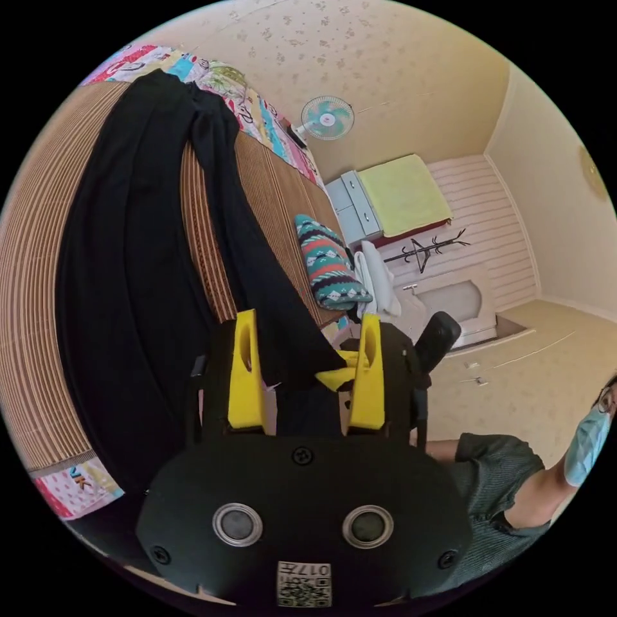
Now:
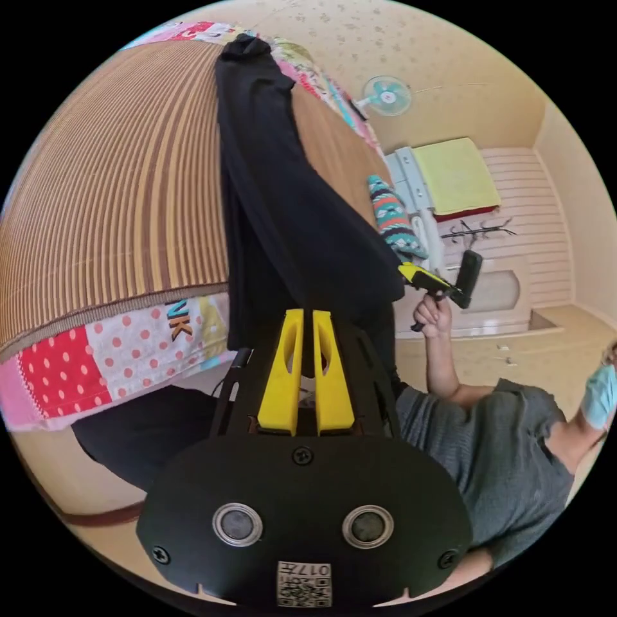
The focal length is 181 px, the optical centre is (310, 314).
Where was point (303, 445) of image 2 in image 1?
on the gripper
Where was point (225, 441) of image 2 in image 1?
on the gripper
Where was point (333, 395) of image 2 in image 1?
moved
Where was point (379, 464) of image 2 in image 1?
on the gripper
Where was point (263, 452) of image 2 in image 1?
on the gripper
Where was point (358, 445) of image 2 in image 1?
on the gripper
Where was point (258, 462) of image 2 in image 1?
on the gripper
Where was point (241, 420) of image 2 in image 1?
on the gripper
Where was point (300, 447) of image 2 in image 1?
on the gripper
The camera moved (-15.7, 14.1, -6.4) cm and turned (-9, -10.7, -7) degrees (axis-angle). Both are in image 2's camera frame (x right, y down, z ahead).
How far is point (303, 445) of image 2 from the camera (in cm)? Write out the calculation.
Match in image 1: it moves with the camera, so can't triangulate
Depth: about 4.9 cm
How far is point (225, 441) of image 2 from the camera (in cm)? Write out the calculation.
Match in image 1: it moves with the camera, so can't triangulate
Depth: about 4.7 cm
